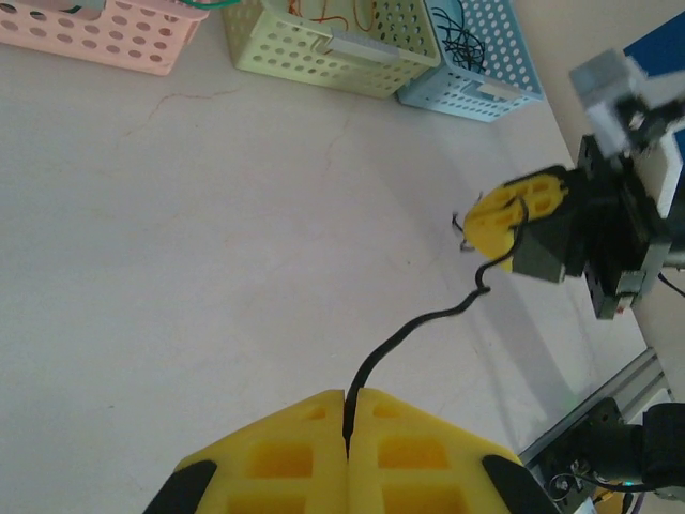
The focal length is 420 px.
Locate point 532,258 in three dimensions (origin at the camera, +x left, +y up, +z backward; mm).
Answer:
(-117, -1, -260)

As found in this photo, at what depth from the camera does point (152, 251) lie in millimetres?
300

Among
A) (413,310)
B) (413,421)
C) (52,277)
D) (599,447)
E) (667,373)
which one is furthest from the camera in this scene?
(667,373)

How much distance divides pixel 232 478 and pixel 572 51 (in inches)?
36.12

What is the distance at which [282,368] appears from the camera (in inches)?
12.95

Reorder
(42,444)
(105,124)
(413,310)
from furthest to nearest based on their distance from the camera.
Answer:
(413,310) → (105,124) → (42,444)

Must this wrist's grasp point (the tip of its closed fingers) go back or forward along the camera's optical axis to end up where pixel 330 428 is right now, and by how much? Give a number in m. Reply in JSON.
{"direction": "back", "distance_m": 0.019}

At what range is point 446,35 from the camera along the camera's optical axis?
0.617 m

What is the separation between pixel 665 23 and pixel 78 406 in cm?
90.1

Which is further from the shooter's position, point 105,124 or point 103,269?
point 105,124

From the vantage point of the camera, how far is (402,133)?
50.1cm

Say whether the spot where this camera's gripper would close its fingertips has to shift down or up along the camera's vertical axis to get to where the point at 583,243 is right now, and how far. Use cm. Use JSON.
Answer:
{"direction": "up", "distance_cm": 4.3}

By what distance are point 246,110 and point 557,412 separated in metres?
0.494

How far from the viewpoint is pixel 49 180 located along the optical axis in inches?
10.87

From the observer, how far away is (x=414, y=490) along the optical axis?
59 millimetres

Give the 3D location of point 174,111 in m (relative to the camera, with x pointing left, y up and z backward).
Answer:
(0.138, 0.118, -0.342)

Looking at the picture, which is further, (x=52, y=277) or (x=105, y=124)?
(x=105, y=124)

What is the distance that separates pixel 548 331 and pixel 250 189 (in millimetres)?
429

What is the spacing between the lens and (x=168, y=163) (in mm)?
326

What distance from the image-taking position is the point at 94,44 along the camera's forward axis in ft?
0.965

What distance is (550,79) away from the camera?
795 mm

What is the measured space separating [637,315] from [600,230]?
2.047ft

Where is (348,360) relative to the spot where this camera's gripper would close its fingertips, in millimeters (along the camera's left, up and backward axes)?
(-3, -55, -272)

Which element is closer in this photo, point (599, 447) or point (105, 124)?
point (105, 124)

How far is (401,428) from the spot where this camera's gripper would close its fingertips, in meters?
0.023

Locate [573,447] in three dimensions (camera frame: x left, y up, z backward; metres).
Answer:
(-0.271, -0.225, -0.491)

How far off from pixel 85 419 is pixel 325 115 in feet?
1.107
